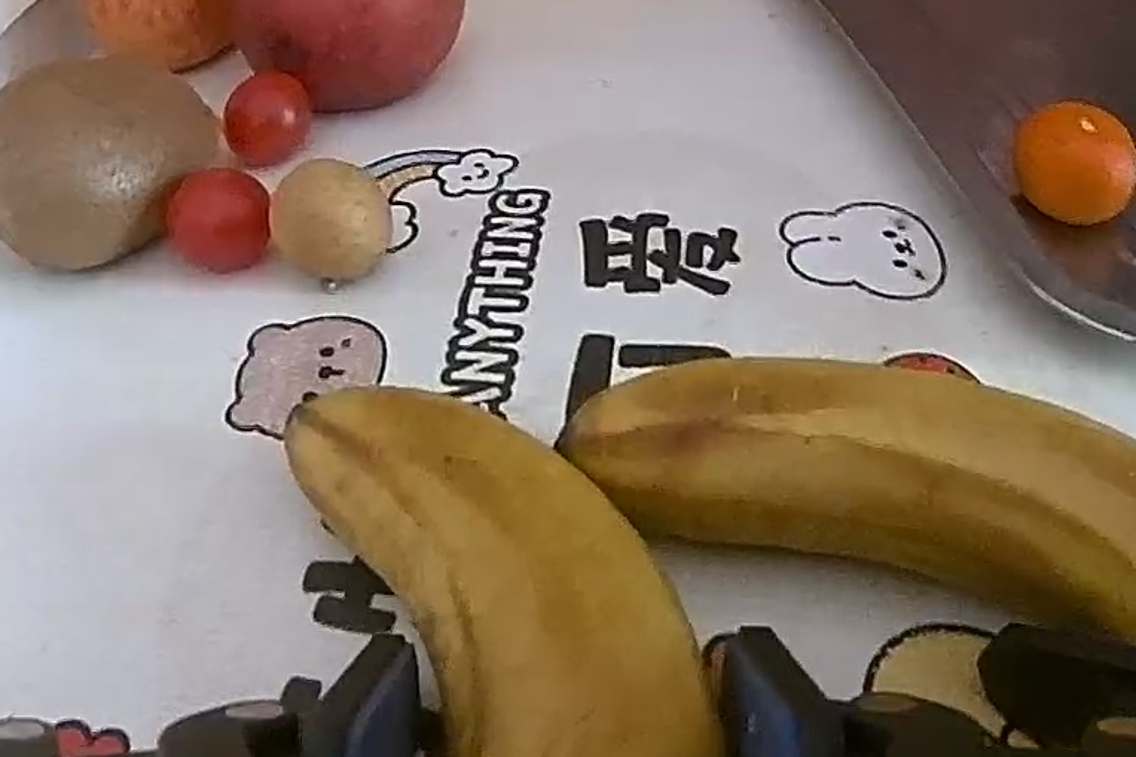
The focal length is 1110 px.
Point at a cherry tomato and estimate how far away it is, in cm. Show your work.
Location: (219, 214)
Opposite edges: (217, 168), (217, 271)
Apparent size = 271 - 168 = 103 px
Physical size: about 2.4 cm
Depth = focal length * physical size / apparent size = 1110 * 2.4 / 103 = 25.9 cm
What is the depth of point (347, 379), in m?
0.227
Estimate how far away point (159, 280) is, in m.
0.254
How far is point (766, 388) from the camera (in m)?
0.177
